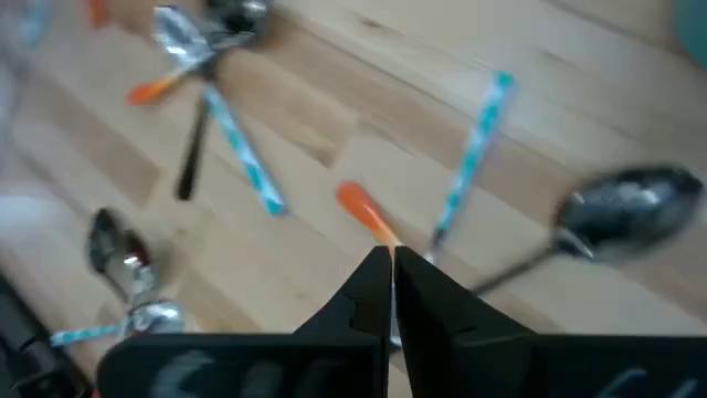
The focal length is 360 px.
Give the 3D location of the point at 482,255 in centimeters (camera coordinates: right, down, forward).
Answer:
(7.6, 3.3, 21.9)

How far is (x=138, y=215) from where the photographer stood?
330mm

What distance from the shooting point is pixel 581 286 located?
0.654 ft

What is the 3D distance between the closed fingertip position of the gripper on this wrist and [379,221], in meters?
0.133

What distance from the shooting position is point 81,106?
0.360 m

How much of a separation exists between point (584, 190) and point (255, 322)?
0.804 feet

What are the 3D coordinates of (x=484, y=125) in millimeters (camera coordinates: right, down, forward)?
(77, -46, 217)

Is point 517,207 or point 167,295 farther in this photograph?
point 167,295

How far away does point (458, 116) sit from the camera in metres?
0.224

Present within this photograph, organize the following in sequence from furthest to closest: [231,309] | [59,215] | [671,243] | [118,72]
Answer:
[59,215] → [118,72] → [231,309] → [671,243]

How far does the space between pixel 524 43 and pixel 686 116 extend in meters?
0.090

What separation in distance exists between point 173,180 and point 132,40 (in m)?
0.143

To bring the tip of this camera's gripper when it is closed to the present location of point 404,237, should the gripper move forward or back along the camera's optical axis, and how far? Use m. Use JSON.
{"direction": "forward", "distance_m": 0.128}

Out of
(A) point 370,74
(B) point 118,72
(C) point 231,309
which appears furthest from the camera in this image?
(B) point 118,72

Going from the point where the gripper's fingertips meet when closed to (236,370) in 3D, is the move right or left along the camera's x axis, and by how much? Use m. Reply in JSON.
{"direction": "left", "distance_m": 0.022}

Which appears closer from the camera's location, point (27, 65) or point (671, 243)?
point (671, 243)

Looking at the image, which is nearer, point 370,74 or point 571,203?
point 571,203

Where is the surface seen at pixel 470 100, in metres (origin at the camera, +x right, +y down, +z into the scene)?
(0.070, -0.063, 0.221)

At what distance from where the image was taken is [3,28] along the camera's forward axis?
407mm

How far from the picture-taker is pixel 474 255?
0.221m

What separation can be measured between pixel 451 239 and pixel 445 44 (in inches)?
4.85

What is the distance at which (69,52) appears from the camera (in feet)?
1.205

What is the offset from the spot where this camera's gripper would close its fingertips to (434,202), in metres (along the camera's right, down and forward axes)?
(0.039, -0.018, 0.120)

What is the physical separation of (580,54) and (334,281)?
20.7 centimetres

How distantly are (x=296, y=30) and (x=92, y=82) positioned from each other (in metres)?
0.236

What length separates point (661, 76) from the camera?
185 millimetres

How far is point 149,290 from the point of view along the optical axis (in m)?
0.326
